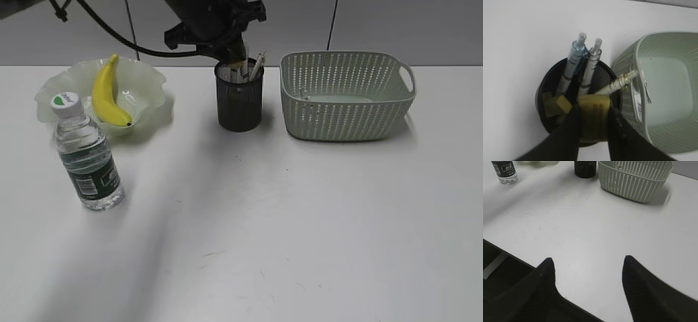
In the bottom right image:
how much sideways and how much vertical for the gripper to target the basket at [634, 178]
=> The sideways and vertical offset from the gripper's axis to the basket at [634, 178] is 12.8 centimeters right and 2.9 centimeters up.
How far ahead of your fingertips is the basket at [634, 178], counting only the way the gripper faces?
=> In the gripper's forward direction, the gap from the tips to the basket at [634, 178] measures 36.8 centimeters.
